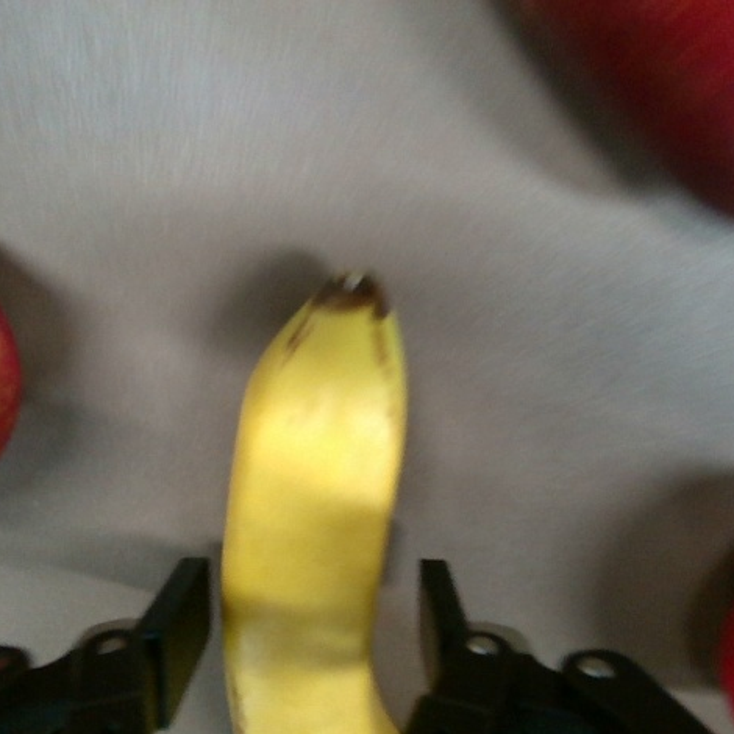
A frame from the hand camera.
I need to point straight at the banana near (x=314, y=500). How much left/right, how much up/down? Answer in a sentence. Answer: To line the gripper up with the banana near (x=314, y=500), it should move 0 centimeters to the right and 4 centimeters up.
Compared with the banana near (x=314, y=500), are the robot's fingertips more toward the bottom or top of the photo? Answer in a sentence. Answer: The robot's fingertips are nearer the bottom of the photo than the banana near (x=314, y=500).
